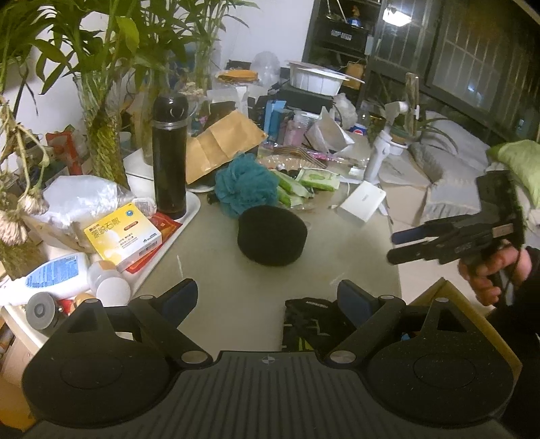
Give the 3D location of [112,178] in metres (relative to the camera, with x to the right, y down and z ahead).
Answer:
(-0.309, -0.092, 0.429)

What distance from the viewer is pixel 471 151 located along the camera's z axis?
1448 mm

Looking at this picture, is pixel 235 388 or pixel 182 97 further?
pixel 182 97

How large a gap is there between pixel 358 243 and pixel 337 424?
0.52 meters

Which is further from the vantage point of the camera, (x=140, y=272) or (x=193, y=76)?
(x=193, y=76)

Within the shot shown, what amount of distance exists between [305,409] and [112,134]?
0.51 m

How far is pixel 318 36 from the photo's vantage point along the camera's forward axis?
107.6 centimetres

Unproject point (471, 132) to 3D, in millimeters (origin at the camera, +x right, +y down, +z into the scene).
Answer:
(1874, -838, 1597)

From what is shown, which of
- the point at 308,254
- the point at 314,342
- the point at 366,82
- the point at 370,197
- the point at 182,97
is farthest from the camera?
the point at 366,82

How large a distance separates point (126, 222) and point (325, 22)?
1.38 meters

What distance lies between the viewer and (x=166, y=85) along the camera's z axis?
0.52 meters

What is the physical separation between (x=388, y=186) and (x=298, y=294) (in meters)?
1.13

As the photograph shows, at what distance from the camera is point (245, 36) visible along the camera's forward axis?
3.865ft

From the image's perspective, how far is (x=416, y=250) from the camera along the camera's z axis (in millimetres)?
235

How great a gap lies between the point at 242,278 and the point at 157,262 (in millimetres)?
146

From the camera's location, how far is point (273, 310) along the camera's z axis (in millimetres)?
369

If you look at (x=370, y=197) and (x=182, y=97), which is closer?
(x=182, y=97)

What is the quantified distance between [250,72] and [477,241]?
1016 mm

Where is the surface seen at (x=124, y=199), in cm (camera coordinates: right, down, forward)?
(-26.8, -4.7, 41.6)

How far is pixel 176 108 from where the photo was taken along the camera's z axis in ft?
1.16

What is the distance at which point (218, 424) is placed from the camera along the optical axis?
3.8 centimetres

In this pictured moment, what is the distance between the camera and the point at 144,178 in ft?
1.83

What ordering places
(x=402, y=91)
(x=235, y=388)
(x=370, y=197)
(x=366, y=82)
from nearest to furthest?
(x=235, y=388) → (x=370, y=197) → (x=366, y=82) → (x=402, y=91)
